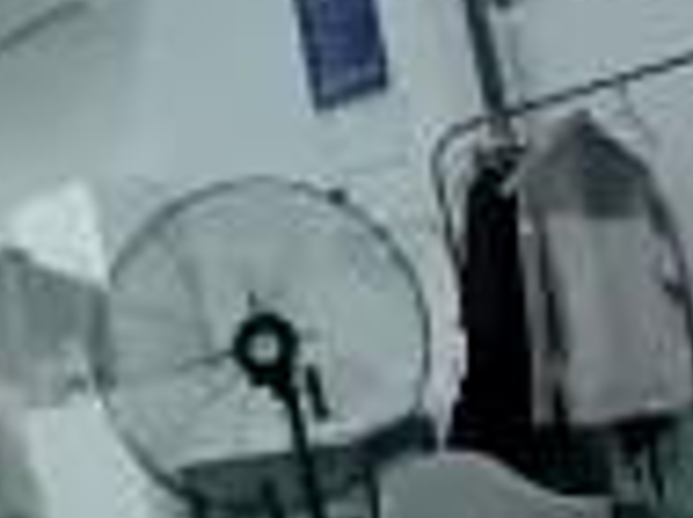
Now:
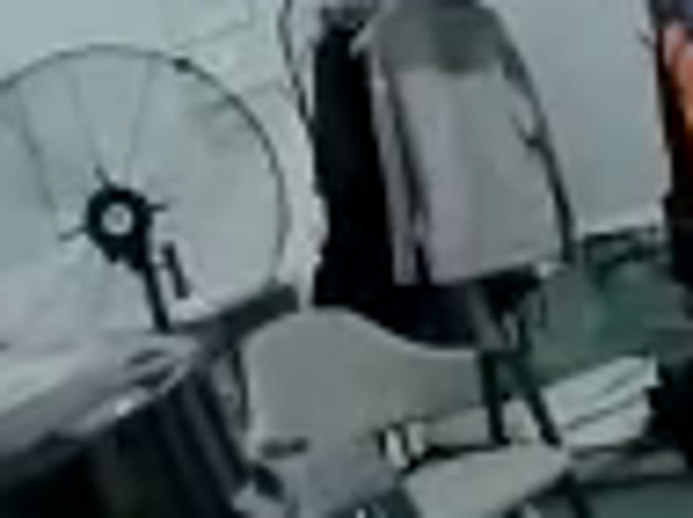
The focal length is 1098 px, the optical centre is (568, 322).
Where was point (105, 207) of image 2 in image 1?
[254, 333]
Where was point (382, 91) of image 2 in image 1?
[529, 233]
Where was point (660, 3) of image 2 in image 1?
out of view
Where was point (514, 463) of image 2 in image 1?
out of view
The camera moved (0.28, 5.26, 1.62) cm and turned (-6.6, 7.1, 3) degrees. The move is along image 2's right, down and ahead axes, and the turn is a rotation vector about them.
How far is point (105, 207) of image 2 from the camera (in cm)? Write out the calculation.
In image 1: (254, 333)
Lens distortion: too large to triangulate
Estimated depth ≈ 242.8 cm
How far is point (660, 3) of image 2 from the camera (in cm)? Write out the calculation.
In image 1: out of view, so can't triangulate
Estimated depth ≈ 288.7 cm
